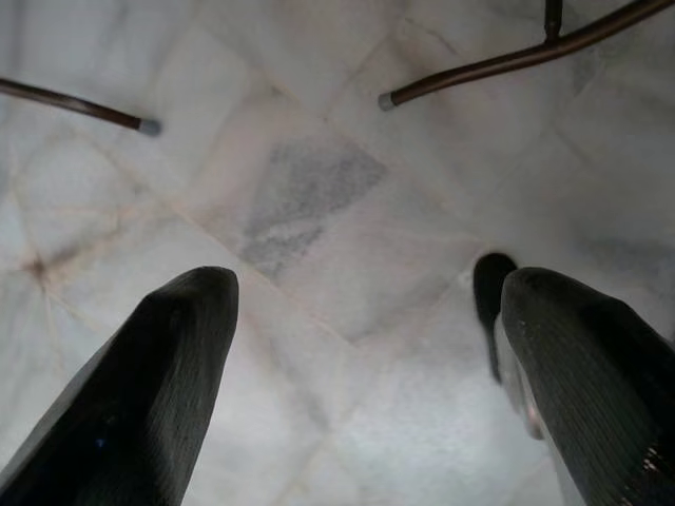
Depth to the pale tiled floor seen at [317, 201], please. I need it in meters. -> 0.672
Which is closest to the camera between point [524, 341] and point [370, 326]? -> point [524, 341]
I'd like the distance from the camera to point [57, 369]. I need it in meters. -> 0.732
